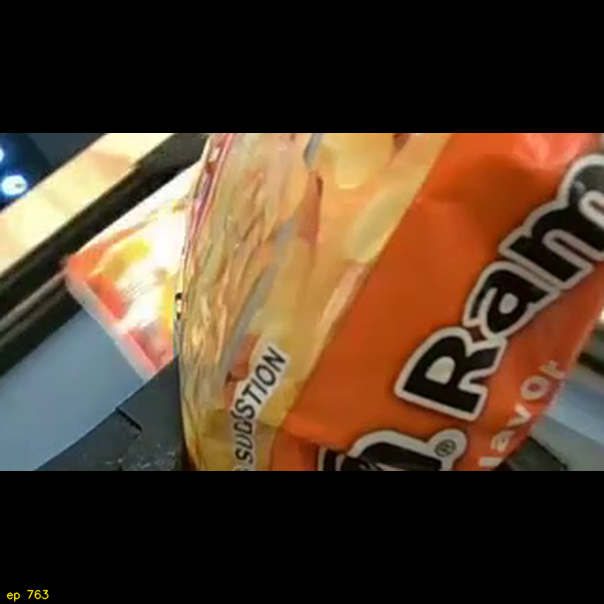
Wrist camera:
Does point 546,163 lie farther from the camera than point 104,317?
No
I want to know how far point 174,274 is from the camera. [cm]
32.3 centimeters
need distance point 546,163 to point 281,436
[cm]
3.5 centimeters
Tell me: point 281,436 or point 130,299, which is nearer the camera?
Point 281,436
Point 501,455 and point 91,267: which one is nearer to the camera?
Point 501,455
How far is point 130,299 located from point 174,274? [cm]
2.7 centimeters
